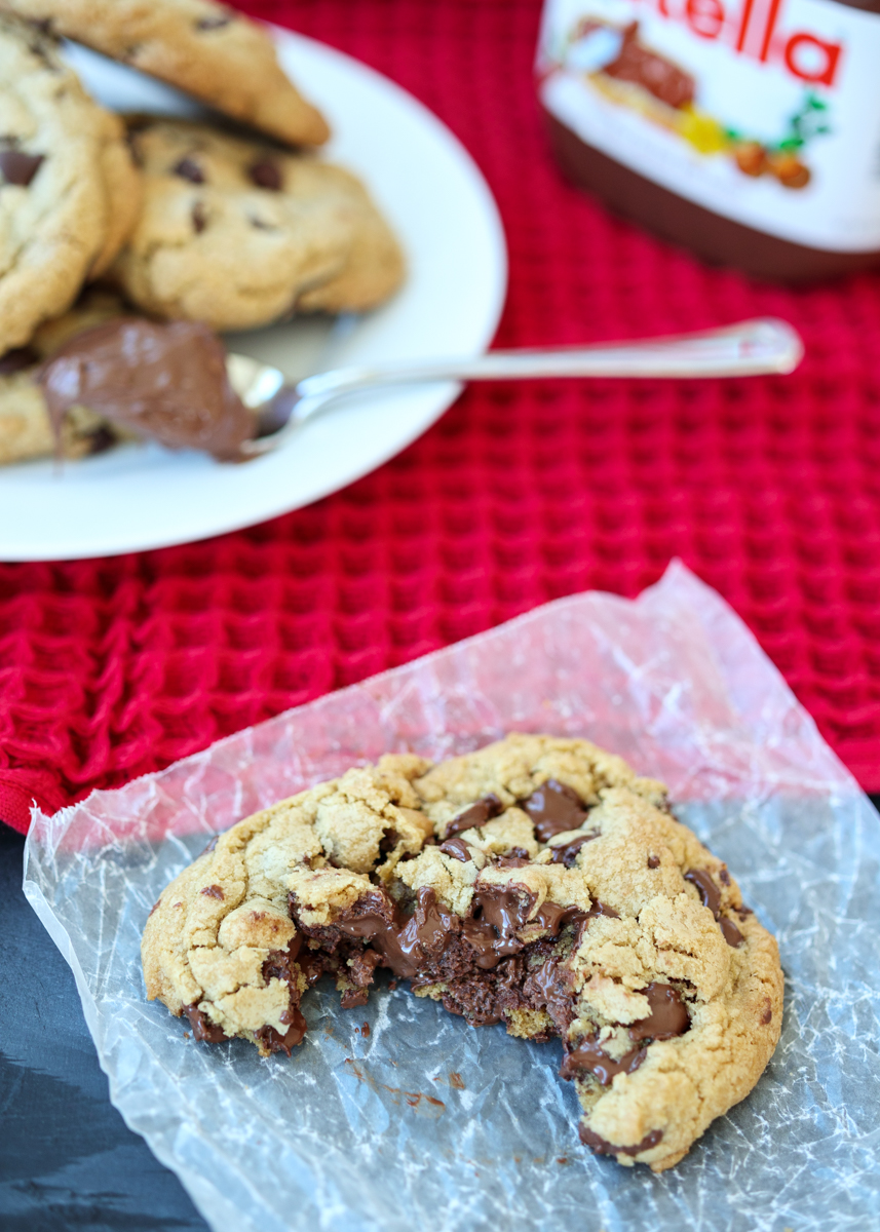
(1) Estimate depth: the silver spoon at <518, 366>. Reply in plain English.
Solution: Estimated at 35.4 cm.
